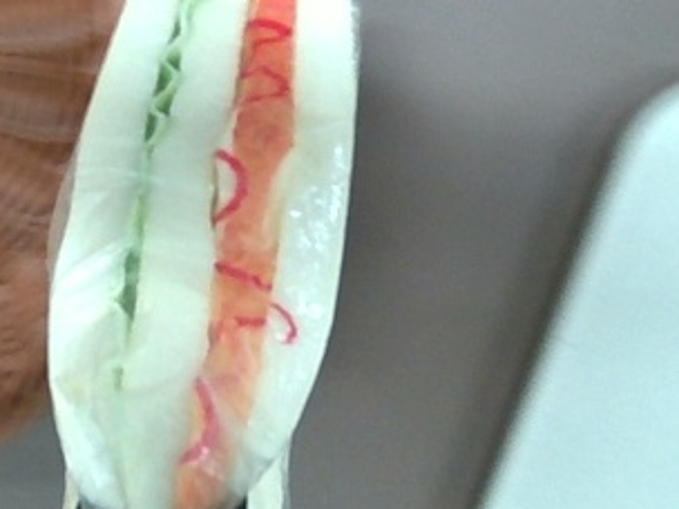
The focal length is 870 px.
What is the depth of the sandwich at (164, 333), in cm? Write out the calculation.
Real size ≈ 4.4 cm
Opposite edges: (47, 321), (322, 350)
Size in the image = √((322 - 47)² + (350 - 321)²) = 277 px
Depth = focal length · real size / size in the image = 870 · 4.4 / 277 = 13.8 cm
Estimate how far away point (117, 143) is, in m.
0.151
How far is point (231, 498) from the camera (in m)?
0.131
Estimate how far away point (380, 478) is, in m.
0.327
